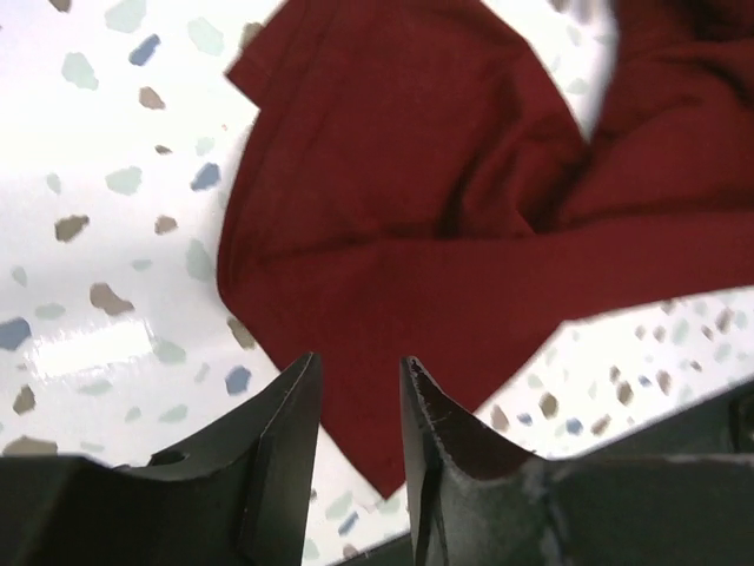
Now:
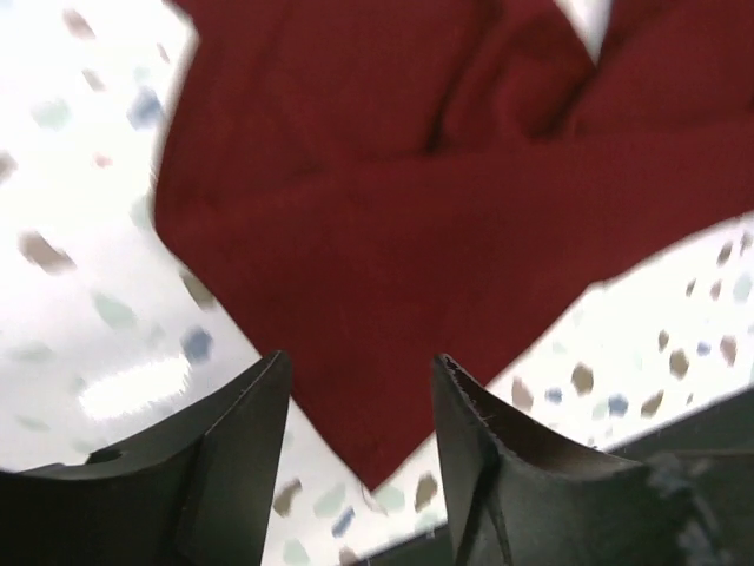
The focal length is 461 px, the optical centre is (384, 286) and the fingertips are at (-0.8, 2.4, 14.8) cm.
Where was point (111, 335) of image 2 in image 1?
[164, 372]
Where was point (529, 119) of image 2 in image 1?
[529, 201]
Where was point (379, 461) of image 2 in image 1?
[392, 474]
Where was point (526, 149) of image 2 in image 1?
[523, 228]
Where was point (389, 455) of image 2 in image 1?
[399, 469]
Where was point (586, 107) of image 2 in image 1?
[577, 197]
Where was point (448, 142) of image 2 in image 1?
[462, 217]
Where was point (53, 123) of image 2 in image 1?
[125, 190]
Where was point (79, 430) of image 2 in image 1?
[130, 449]
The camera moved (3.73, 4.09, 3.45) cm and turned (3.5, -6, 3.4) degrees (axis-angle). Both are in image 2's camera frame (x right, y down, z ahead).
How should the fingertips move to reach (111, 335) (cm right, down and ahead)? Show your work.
Same point in image 1: (164, 372)
Lens distortion: small
Without the rotation = (164, 372) rotated by (-3.5, 6, -3.4) degrees = (224, 408)
Parallax in x = 224 - 111 = 113 px
Pixels from centre = 224 - 384 = -160 px
Depth = (focal length * move right - pixels from centre * move ahead) / parallax = (461 * 3.73 - (-160) * 3.45) / 113 = (1719.53 - (-552)) / 113 = 2271.53 / 113 = 20.1 cm
Right of the camera ≈ -12.1 cm
Down from the camera ≈ 2.1 cm
From the fingertips = (right, down, depth) - fingertips = (-12.1, 2.1, 20.1) - (-0.8, 2.4, 14.8) = (-11.3, -0.3, 5.3) cm
Would closing now pinch that exact spot? no
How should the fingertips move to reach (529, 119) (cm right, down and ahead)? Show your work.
Same point in image 1: (529, 201)
Lens distortion: small
Without the rotation = (529, 201) rotated by (-3.5, 6, -3.4) degrees = (578, 217)
Parallax in y = 217 - 119 = 98 px
Pixels from centre = 217 - 286 = -69 px
Depth = (focal length * move down - pixels from centre * move ahead) / parallax = (461 * 4.09 - (-69) * 3.45) / 98 = (1885.49 - (-238.05)) / 98 = 2123.54 / 98 = 21.7 cm
Right of the camera = (x - centre x) * depth / focal length = (529 - 384) * 21.7 / 461 = 6.8 cm
Down from the camera = (y - centre y) * depth / focal length = (119 - 286) * 21.7 / 461 = -7.9 cm
From the fingertips = (right, down, depth) - fingertips = (6.8, -7.9, 21.7) - (-0.8, 2.4, 14.8) = (7.6, -10.3, 6.9) cm
Would closing now pinch that exact spot? no
